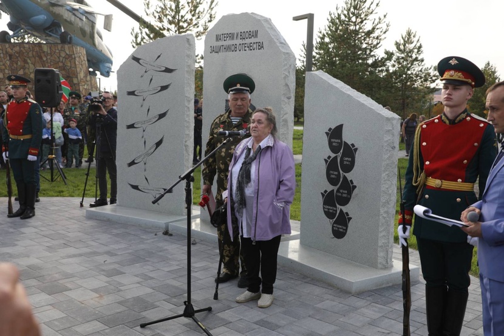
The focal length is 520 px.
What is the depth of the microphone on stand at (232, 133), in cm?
417.6
